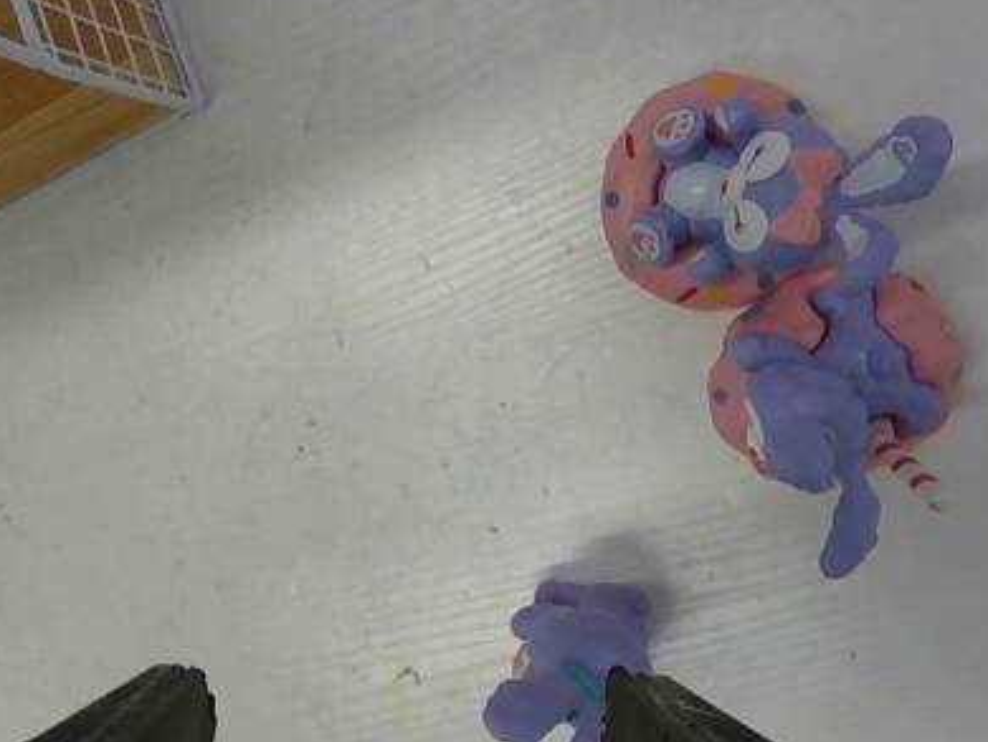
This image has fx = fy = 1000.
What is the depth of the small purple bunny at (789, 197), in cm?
23.2
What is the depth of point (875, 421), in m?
0.261
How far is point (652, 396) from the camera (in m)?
0.300
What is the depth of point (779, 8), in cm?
26.7
